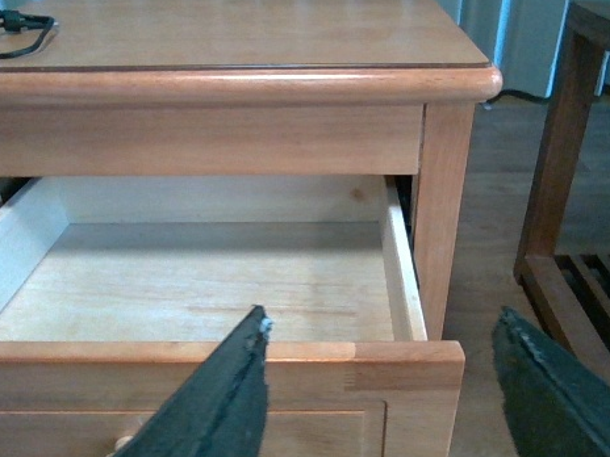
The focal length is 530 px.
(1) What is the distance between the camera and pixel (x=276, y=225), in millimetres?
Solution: 549 millimetres
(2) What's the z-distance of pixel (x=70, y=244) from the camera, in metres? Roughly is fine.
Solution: 0.53 metres
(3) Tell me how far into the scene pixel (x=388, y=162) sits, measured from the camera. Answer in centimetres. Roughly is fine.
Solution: 41 centimetres
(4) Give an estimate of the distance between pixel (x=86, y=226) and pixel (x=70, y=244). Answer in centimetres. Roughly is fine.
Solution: 3 centimetres
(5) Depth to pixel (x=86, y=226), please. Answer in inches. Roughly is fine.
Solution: 22 inches
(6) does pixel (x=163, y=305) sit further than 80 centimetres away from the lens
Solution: nope
